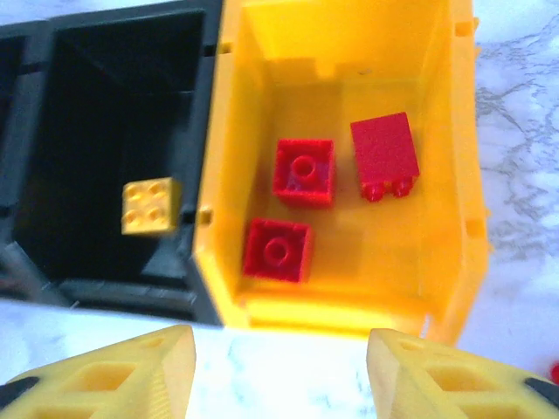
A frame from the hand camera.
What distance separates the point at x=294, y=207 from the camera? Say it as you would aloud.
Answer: Nine inches.
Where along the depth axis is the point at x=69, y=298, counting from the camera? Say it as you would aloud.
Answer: Nine inches.
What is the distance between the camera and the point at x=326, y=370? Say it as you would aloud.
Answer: Eight inches.
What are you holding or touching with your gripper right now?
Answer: Nothing can be seen between the gripper's fingers, which look open and empty.
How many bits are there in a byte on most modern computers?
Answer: Eight bits
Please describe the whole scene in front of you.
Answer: A yellow bin and a black bin sit side by side on a pale, marble-patterned surface. Three red toy bricks are in the yellow bin and one yellow brick is in the black bin. The gripper's two yellow fingers show at the bottom of the view, and a bit of something red is at the right edge.
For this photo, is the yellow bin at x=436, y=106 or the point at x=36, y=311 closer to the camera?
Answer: The yellow bin at x=436, y=106.
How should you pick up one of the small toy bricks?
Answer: Grip it gently by two opposite sides, keeping the fingers clear of the container walls.
